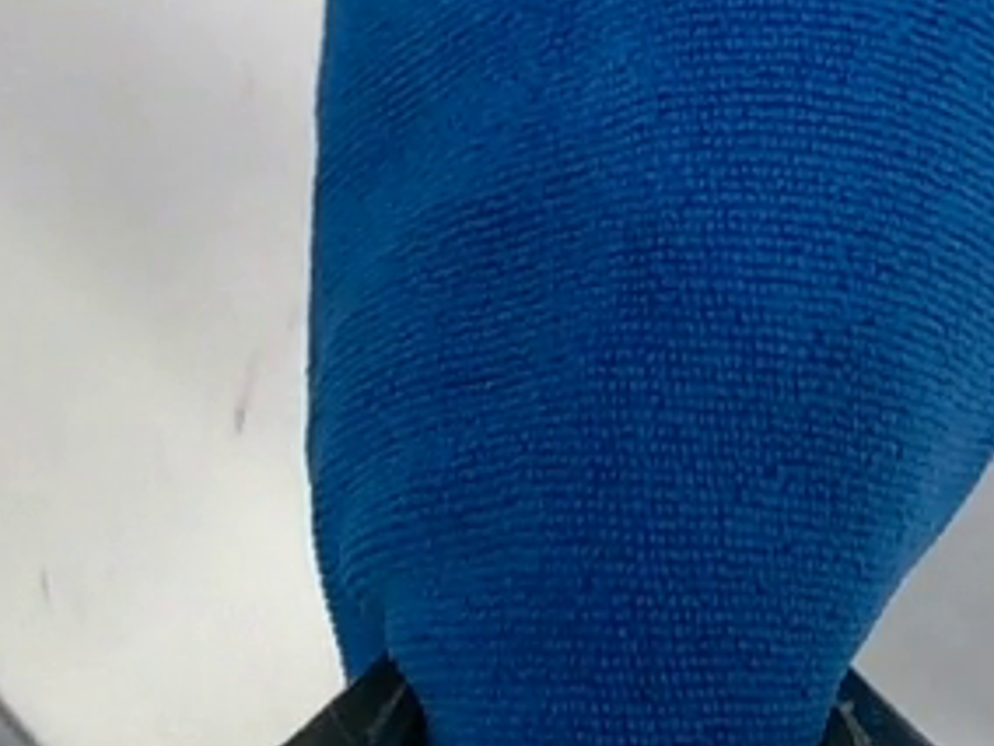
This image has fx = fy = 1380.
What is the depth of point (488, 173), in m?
0.11
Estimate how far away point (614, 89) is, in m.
0.11
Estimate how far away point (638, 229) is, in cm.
10.9
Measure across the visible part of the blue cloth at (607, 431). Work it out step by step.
Real span ≈ 6.1 cm
Edge pixels: (313, 407), (986, 464)
Span in pixels = √((986 - 313)² + (464 - 407)²) = 675 px
